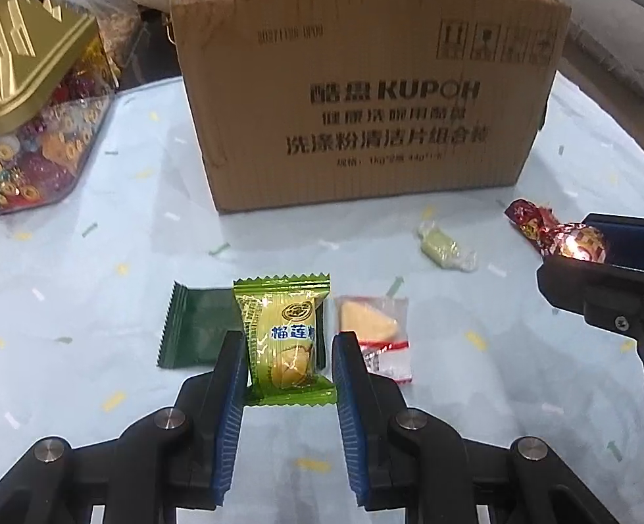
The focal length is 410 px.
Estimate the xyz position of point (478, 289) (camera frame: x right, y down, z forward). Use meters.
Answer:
(0.097, 0.018, 0.237)

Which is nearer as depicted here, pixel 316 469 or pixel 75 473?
pixel 75 473

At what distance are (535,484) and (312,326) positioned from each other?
0.077 meters

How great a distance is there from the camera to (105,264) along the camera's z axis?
25.0 centimetres

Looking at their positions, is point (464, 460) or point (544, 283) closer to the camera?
point (464, 460)

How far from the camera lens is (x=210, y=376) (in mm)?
96

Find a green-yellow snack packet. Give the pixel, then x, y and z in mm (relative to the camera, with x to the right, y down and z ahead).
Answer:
(283, 340), at (-11, 23, 116)

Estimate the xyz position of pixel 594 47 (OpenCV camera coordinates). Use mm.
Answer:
(717, -529, 753)

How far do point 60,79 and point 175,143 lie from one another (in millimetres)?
121

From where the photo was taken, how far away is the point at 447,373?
0.675 ft

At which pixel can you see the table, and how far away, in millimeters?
[31,320], 221 millimeters

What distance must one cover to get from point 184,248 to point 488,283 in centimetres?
19.9

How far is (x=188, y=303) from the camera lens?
0.224 meters

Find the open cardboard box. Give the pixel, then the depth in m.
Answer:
[367,83], 0.206 m

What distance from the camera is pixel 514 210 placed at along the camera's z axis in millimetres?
266

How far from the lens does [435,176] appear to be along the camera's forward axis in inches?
10.71

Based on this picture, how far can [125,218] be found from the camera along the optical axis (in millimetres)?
276

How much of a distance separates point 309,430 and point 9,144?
294 mm

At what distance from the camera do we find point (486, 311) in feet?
0.749

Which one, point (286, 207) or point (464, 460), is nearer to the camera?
point (464, 460)
